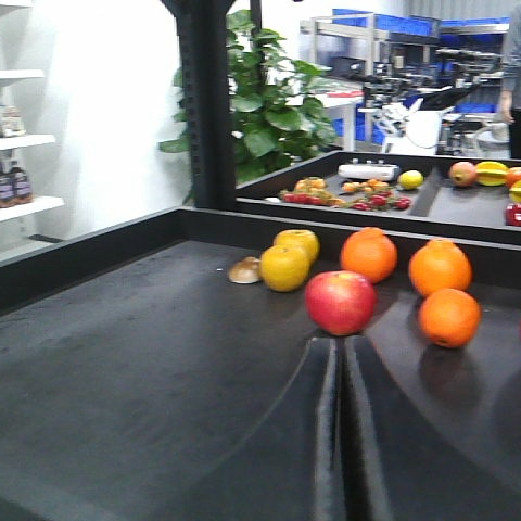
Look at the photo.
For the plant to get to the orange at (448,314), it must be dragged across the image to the right.
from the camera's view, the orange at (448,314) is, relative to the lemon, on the right.
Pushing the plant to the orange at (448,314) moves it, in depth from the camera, closer
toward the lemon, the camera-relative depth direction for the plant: closer
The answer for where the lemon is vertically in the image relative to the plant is down.
